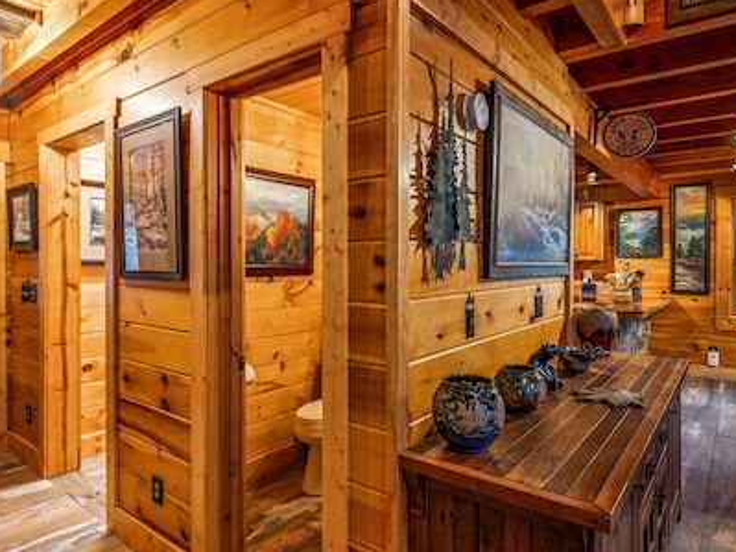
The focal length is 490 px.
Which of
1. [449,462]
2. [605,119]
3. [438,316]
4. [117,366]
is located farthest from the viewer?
[605,119]

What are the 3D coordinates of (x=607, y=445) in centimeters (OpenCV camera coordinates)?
(70, 50, 153)

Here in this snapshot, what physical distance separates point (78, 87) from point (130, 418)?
178cm

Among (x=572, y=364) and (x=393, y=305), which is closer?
(x=393, y=305)

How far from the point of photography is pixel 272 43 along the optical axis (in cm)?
164

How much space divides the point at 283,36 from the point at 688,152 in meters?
4.84

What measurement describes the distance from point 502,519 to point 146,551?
1.69 m

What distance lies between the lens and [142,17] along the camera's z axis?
211cm

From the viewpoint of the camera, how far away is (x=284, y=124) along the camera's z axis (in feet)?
9.84

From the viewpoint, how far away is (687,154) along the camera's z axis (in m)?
5.19

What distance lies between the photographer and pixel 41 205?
276 centimetres

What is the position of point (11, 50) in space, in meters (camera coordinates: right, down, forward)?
(-2.04, -1.29, 2.56)

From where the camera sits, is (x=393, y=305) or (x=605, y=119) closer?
(x=393, y=305)

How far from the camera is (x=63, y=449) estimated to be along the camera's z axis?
287 centimetres

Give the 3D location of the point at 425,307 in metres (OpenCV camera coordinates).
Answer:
(0.17, 0.10, 1.57)

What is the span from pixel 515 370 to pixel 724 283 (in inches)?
231

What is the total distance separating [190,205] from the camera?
1886 millimetres

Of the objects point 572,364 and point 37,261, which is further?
point 37,261

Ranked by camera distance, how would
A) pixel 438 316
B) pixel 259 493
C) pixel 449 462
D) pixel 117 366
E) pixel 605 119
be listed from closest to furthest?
pixel 449 462, pixel 438 316, pixel 117 366, pixel 259 493, pixel 605 119

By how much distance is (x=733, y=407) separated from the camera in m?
4.85

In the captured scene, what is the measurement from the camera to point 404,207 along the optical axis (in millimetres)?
1430

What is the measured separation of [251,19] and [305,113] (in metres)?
1.43

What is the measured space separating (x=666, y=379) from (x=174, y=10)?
269cm
